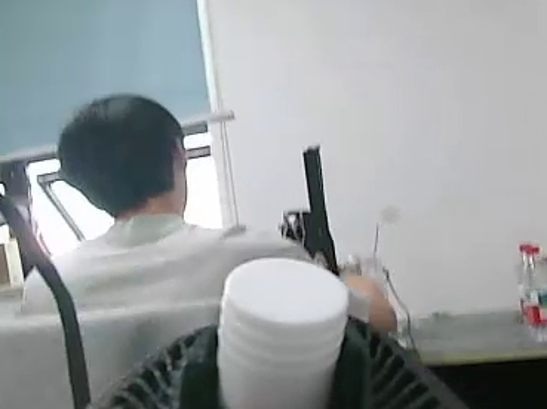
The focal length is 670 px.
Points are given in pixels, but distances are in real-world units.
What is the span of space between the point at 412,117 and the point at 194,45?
663 millimetres

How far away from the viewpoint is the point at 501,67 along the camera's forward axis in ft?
5.36

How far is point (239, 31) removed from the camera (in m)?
1.88

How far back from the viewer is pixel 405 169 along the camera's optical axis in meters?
1.72

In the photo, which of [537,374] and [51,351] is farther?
[537,374]

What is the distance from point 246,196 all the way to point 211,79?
1.124 feet

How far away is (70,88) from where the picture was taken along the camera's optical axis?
2.08 metres

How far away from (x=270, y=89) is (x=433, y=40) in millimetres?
452

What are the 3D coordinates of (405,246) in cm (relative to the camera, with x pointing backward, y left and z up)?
(-171.6, -34.2, -11.0)

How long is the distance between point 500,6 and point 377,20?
307 millimetres

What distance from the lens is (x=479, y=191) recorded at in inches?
65.07

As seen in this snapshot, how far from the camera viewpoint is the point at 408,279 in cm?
171.0

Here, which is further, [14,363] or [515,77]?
[515,77]

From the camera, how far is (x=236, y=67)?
1.88 metres

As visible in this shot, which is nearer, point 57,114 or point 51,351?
point 51,351

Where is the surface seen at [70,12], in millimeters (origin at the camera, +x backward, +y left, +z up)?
(-2080, 607, 575)

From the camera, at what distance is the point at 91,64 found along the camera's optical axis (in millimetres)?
2052

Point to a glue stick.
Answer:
(277, 317)
